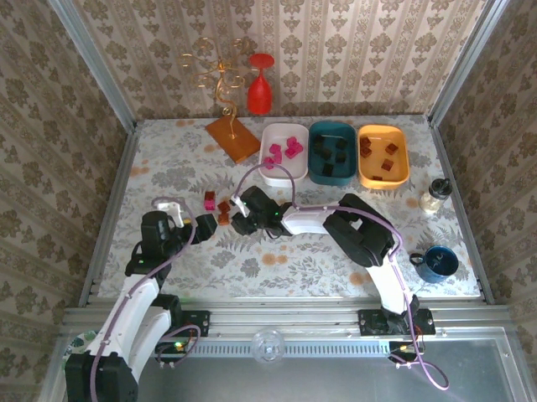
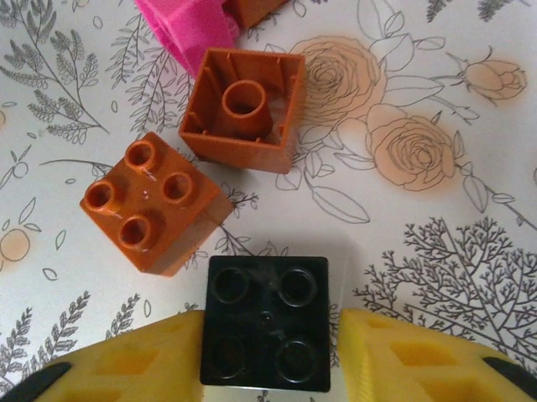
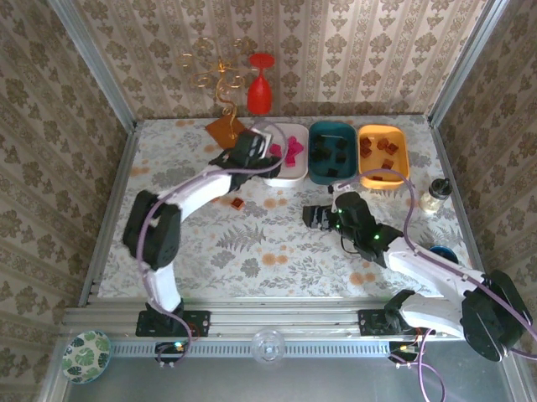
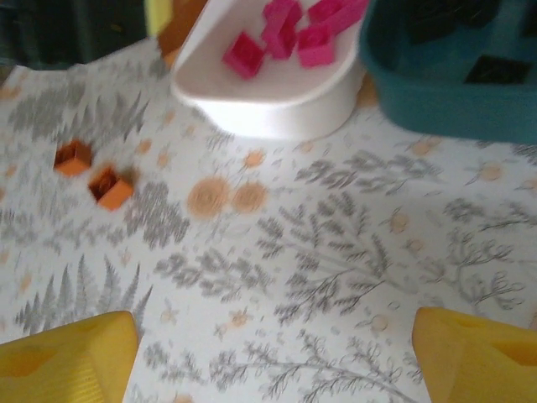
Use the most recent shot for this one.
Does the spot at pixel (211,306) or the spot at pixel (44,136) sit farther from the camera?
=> The spot at pixel (44,136).
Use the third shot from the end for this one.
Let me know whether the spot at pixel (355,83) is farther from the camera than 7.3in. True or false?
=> False.
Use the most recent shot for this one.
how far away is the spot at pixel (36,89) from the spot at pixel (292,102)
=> Around 19.5in.
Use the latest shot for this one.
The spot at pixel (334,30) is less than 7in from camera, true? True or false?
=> False.
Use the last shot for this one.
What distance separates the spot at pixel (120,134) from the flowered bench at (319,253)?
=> Around 11.1in.
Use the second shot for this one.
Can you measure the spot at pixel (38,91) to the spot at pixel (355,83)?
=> Around 5.2in.
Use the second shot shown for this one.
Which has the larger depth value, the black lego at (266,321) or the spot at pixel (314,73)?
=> The spot at pixel (314,73).
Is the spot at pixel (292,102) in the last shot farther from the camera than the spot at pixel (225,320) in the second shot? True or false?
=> True.
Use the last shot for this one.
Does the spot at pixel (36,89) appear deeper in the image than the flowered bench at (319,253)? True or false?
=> True.
